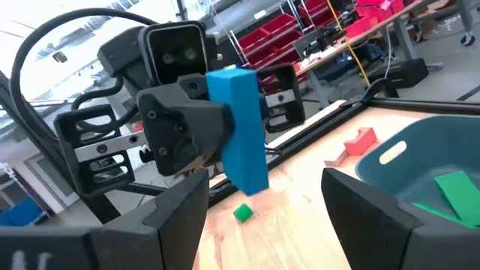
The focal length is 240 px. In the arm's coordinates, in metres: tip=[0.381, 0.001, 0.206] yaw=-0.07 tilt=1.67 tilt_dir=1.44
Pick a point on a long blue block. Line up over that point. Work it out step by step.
Long blue block: at (232, 83)
Going straight down, the gripper lands at: (264, 176)
Gap right in the image ≈ 0.010 m, after correcting for the viewing angle (in raw pixels, the point is left of the landing spot)
Gap up in the image ≈ 0.004 m
Image right, in the arm's axes = (cos(yaw), sin(yaw)) = (cos(-0.07), sin(-0.07)) = (0.998, -0.070)
Image up, in the arm's axes = (-sin(yaw), cos(yaw)) = (0.070, 0.998)
Move = gap right × image right + gap up × image up = 0.010 × (0.998, -0.070) + 0.004 × (0.070, 0.998) = (0.010, 0.003) m
New position = tip + move = (0.381, 0.001) + (0.010, 0.003) = (0.391, 0.004) m
Length of the move = √(0.010² + 0.003²) = 0.010 m
Lined up already (within 0.02 m)? 0.010 < 0.02, so yes
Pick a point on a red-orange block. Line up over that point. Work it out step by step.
Red-orange block: at (357, 145)
Going straight down, the gripper lands at: (264, 176)
Gap right in the image ≈ 0.138 m
Gap up in the image ≈ 0.349 m
Image right, in the arm's axes = (cos(yaw), sin(yaw)) = (cos(-0.07), sin(-0.07)) = (0.998, -0.070)
Image up, in the arm's axes = (-sin(yaw), cos(yaw)) = (0.070, 0.998)
Move = gap right × image right + gap up × image up = 0.138 × (0.998, -0.070) + 0.349 × (0.070, 0.998) = (0.162, 0.339) m
New position = tip + move = (0.381, 0.001) + (0.162, 0.339) = (0.543, 0.340) m
Length of the move = √(0.162² + 0.339²) = 0.376 m
Lined up already (within 0.02 m)? 0.376 ≥ 0.02, so no
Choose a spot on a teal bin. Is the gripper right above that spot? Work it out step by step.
Teal bin: at (440, 138)
Going straight down, the gripper lands at: (264, 176)
Gap right in the image ≈ 0.199 m
Gap up in the image ≈ 0.207 m
Image right, in the arm's axes = (cos(yaw), sin(yaw)) = (cos(-0.07), sin(-0.07)) = (0.998, -0.070)
Image up, in the arm's axes = (-sin(yaw), cos(yaw)) = (0.070, 0.998)
Move = gap right × image right + gap up × image up = 0.199 × (0.998, -0.070) + 0.207 × (0.070, 0.998) = (0.213, 0.193) m
New position = tip + move = (0.381, 0.001) + (0.213, 0.193) = (0.594, 0.194) m
Length of the move = √(0.213² + 0.193²) = 0.287 m
Lined up (within 0.02 m)? 0.287 ≥ 0.02, so no
